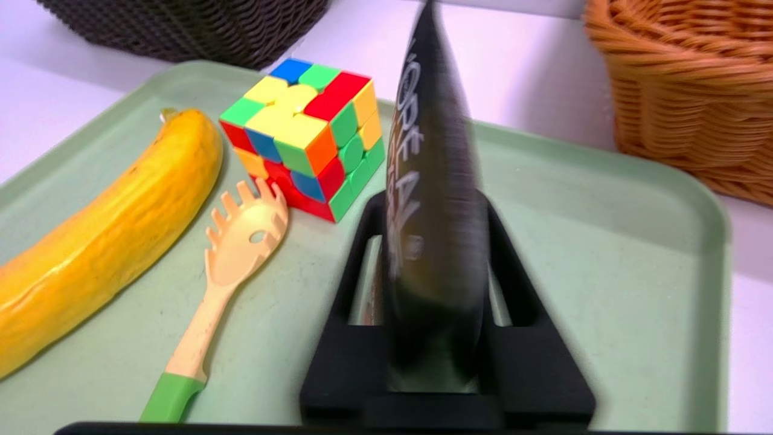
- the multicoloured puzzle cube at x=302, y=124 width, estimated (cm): 8
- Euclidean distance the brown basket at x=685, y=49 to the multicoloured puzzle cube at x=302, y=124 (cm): 15
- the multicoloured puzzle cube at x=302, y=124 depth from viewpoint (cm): 18
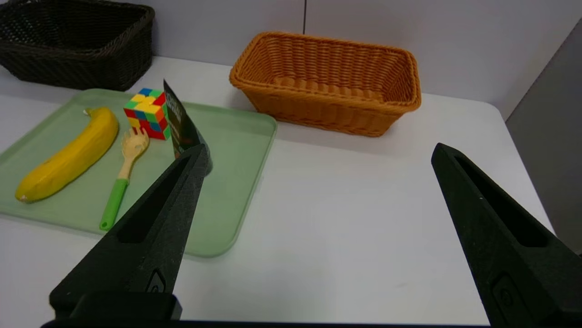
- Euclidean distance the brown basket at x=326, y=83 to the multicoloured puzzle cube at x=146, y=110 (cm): 33
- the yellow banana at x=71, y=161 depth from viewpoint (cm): 39
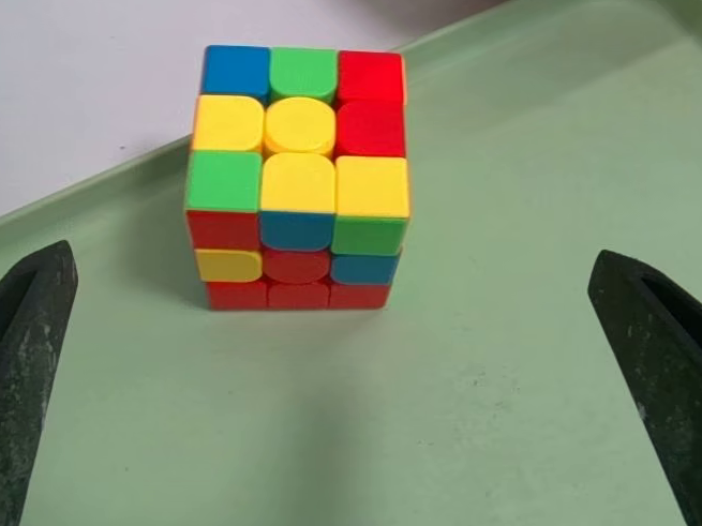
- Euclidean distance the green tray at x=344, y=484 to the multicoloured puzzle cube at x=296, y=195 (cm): 8
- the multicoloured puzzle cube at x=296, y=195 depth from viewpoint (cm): 17
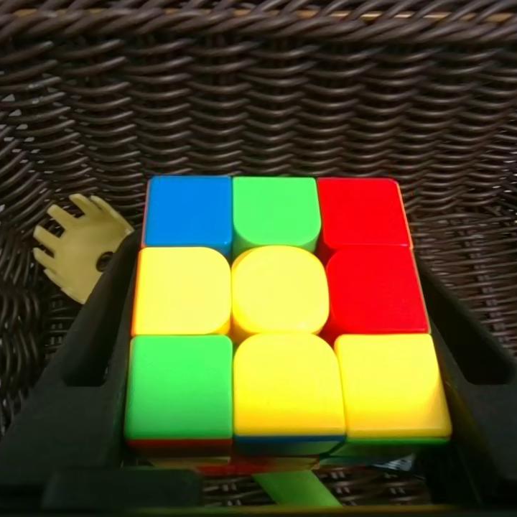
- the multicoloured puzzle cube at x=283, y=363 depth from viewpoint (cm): 9
